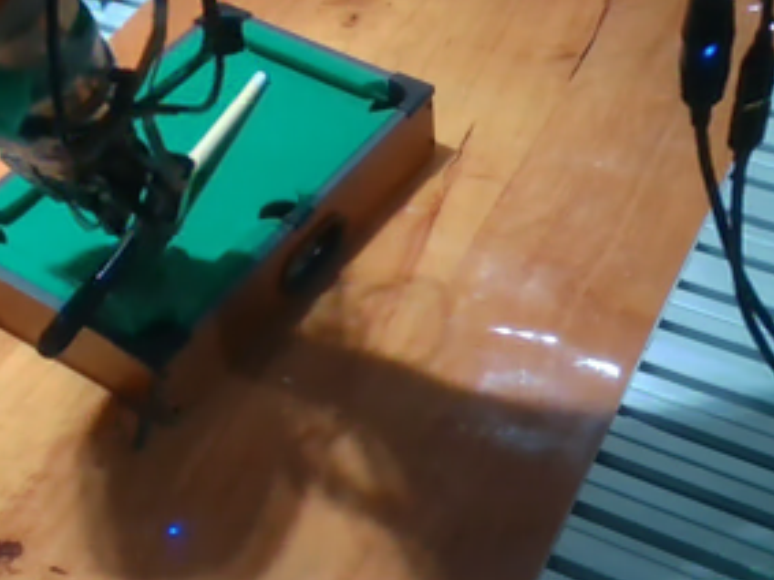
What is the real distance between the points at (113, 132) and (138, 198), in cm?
8.2
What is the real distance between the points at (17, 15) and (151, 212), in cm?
24.6
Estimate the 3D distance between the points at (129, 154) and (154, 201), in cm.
7.0
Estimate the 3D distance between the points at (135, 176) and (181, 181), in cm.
3.0
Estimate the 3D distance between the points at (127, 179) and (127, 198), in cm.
2.2
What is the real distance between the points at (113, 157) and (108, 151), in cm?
0.8
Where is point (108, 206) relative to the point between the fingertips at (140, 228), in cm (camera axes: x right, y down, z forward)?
-2.0, -1.5, -1.9
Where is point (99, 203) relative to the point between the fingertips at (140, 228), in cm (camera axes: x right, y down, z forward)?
-2.3, -1.6, -3.0
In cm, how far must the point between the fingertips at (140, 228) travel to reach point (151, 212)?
5.6
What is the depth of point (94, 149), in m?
0.785
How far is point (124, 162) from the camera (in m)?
0.818
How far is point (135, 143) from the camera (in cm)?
82.0
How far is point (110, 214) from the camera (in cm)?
92.2
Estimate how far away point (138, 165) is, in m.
0.824
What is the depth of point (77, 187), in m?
0.857
